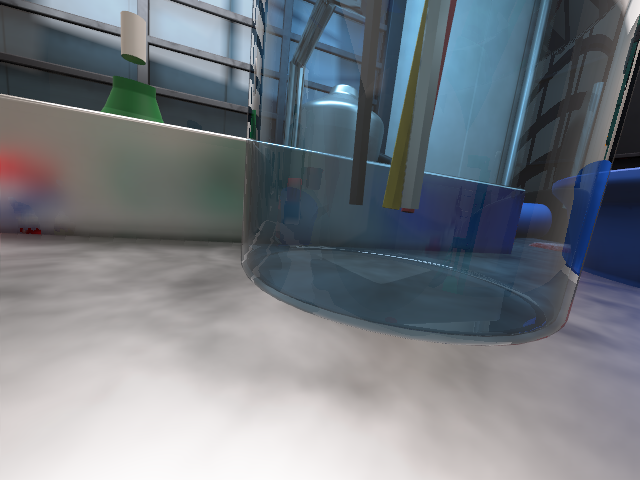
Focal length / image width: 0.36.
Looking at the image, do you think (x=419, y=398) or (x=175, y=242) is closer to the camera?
(x=419, y=398)

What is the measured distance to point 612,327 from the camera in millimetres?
137

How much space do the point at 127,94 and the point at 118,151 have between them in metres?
0.09

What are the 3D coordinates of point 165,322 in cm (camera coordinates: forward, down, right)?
(9.4, 3.0, -5.7)

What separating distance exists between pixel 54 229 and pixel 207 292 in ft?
0.58

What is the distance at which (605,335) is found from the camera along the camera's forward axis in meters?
0.13

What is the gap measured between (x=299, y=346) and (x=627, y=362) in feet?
0.43

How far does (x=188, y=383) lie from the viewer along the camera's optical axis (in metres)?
0.07

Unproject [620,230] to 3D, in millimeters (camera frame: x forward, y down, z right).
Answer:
(257, -10, 304)

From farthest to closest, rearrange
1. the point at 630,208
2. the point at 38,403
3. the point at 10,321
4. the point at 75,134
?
the point at 630,208 → the point at 75,134 → the point at 10,321 → the point at 38,403

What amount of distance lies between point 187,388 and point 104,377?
0.071 ft

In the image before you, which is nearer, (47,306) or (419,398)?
(419,398)

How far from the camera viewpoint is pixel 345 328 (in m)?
0.10

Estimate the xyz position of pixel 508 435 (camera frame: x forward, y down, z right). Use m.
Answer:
(0.061, 0.047, 0.045)

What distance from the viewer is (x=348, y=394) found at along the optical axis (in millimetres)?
68

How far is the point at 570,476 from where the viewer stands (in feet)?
0.17

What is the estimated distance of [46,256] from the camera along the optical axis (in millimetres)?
150

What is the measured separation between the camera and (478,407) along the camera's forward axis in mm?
69

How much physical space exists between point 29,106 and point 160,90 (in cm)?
82.9

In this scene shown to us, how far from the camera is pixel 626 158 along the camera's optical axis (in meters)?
0.96

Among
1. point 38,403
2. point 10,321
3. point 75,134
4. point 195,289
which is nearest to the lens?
point 38,403

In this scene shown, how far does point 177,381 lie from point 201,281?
78mm

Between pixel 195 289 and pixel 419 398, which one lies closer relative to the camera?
pixel 419 398
